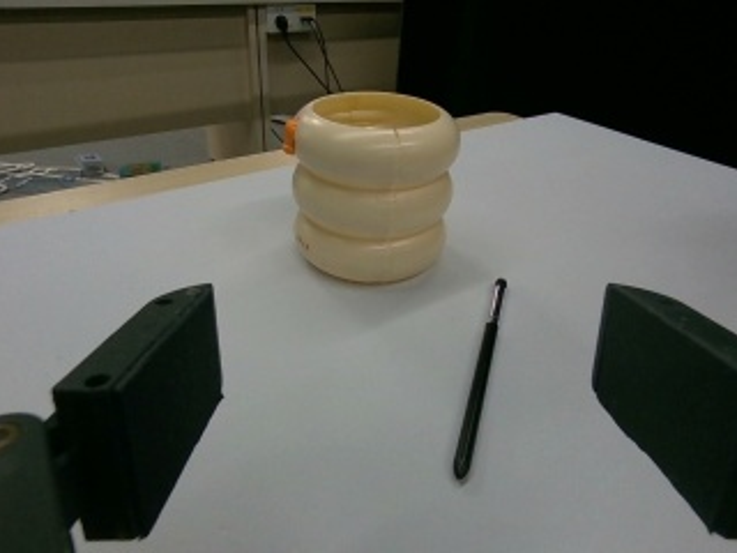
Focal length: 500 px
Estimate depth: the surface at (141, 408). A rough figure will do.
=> I'd estimate 7 cm.
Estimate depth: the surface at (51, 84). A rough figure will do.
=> I'd estimate 132 cm.
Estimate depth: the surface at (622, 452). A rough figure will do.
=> I'd estimate 23 cm.
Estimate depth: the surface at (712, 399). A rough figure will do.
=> I'd estimate 7 cm.
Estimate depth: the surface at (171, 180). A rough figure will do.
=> I'd estimate 50 cm.
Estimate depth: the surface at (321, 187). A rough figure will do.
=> I'd estimate 29 cm.
